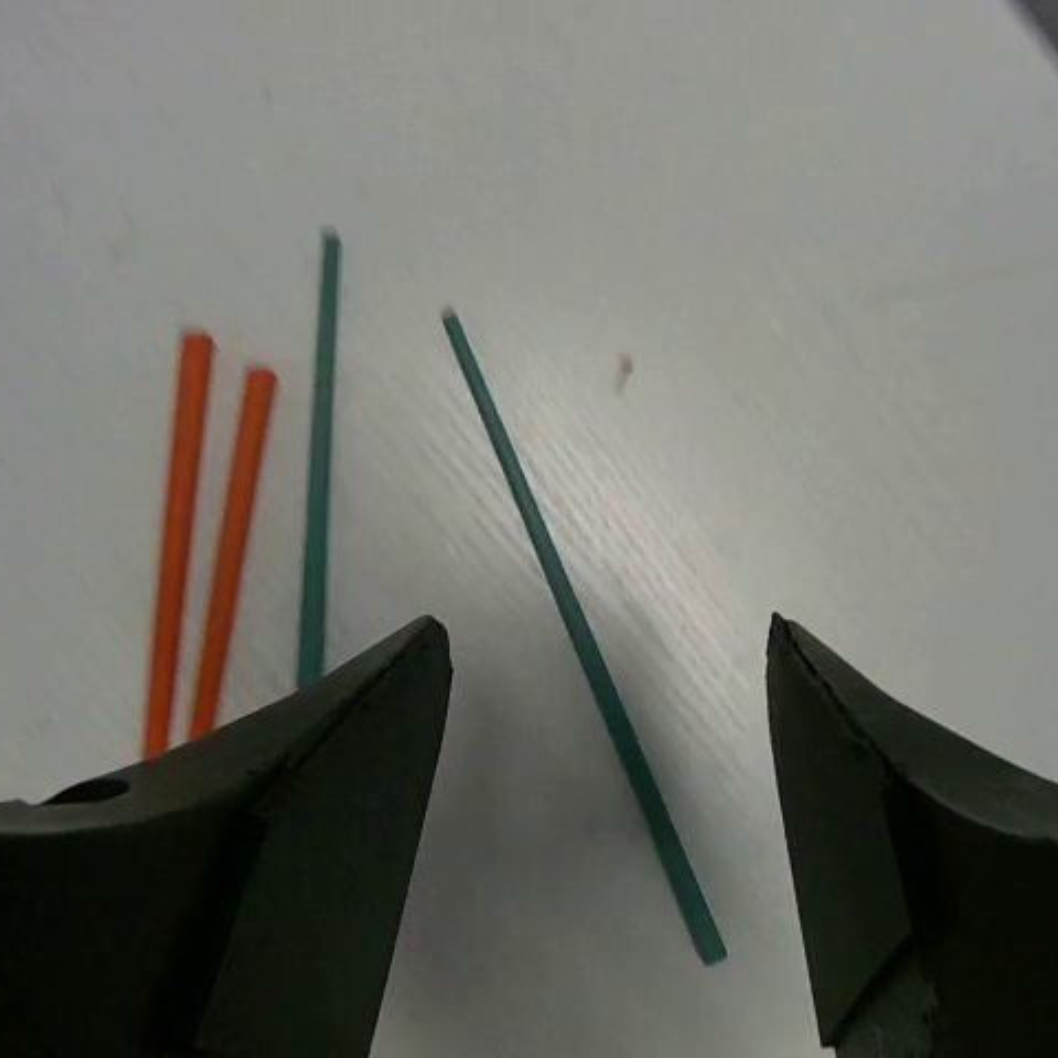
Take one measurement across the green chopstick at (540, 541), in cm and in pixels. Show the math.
True span ≈ 18.7 cm
Endpoints: (445, 312), (716, 961)
Apparent span = √((716 - 445)² + (961 - 312)²) = 703 px
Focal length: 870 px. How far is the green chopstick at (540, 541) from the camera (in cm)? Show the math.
Depth = focal length · true span / apparent span = 870 · 18.7 / 703 = 23.1 cm
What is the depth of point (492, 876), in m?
0.22
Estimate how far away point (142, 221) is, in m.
0.23
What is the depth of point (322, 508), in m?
0.23
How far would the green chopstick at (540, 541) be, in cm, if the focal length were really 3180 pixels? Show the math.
Depth = focal length · true span / apparent span = 3180 · 18.7 / 703 = 84.6 cm
